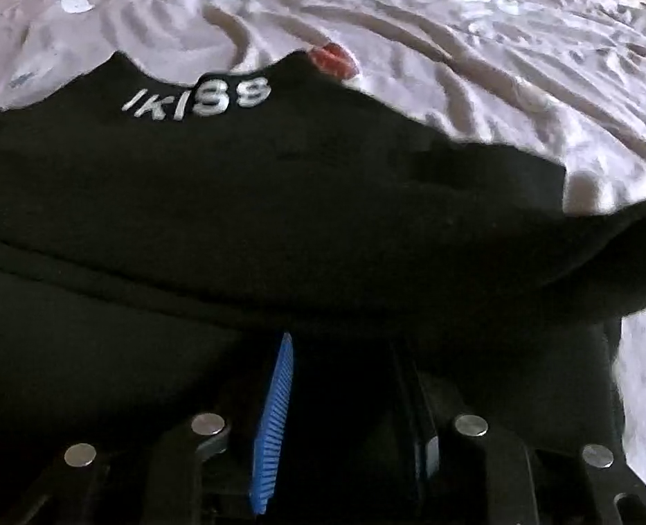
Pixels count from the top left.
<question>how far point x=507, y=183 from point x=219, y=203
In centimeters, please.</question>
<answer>11.2 cm</answer>
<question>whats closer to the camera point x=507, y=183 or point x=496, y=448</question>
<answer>point x=496, y=448</answer>
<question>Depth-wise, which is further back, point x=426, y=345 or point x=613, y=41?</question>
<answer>point x=613, y=41</answer>
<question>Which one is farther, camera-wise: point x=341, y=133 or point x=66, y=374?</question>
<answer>point x=341, y=133</answer>
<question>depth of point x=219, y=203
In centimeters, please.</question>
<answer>14.3 cm</answer>
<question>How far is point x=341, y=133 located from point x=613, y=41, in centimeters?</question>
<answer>32.5 cm</answer>
